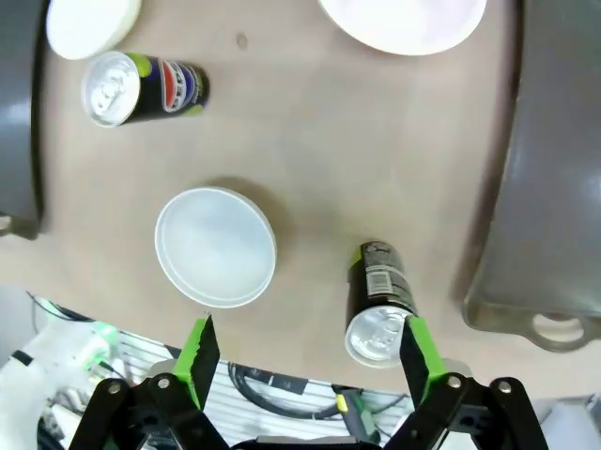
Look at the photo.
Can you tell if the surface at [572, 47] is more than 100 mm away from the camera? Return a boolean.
true
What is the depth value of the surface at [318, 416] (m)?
approximately 0.595 m
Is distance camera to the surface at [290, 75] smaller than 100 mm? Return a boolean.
false
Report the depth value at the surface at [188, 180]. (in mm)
approximately 315 mm
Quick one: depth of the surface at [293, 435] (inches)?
approximately 25.5 in
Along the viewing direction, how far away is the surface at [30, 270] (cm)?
approximately 40.6 cm
